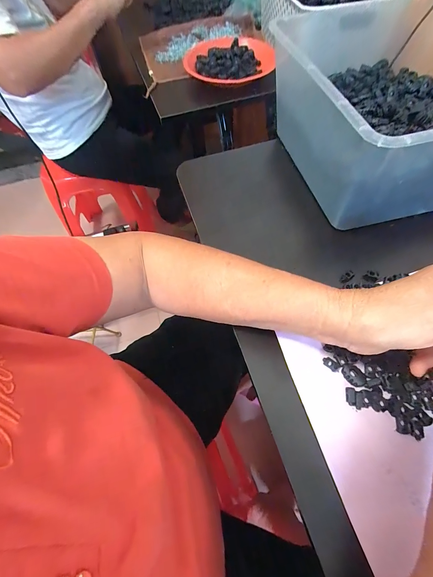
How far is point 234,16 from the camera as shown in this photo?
723 mm

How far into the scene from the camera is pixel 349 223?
1.167ft

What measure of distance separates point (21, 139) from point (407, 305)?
232.2 centimetres

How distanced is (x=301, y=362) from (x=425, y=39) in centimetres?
55.5

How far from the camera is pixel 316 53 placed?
0.526 metres

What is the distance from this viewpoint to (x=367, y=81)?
42.0 cm

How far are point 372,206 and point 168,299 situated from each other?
26.9 cm

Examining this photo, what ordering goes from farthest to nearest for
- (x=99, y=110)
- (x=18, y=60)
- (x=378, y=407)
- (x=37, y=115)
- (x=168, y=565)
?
1. (x=99, y=110)
2. (x=37, y=115)
3. (x=18, y=60)
4. (x=378, y=407)
5. (x=168, y=565)

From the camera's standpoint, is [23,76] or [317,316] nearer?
[317,316]

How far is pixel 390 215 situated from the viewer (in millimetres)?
355

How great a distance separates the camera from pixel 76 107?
76.5 cm

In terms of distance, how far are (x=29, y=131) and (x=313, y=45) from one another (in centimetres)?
75.6

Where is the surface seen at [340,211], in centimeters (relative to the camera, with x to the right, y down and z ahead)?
(16.1, -9.9, 34.6)

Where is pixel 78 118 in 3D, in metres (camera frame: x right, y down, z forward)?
(-0.409, -0.503, 0.787)

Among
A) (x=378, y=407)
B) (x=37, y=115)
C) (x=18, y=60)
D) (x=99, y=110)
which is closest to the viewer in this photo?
(x=378, y=407)

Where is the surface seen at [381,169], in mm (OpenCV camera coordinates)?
(163, -118, 263)

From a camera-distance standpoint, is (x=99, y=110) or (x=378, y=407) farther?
(x=99, y=110)

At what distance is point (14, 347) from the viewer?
17.4cm

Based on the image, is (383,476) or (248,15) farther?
(248,15)

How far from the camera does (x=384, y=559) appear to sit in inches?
7.54

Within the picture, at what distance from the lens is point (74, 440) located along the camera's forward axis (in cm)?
18.5

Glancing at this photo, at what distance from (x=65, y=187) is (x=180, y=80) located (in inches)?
22.38

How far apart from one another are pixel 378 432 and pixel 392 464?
25mm
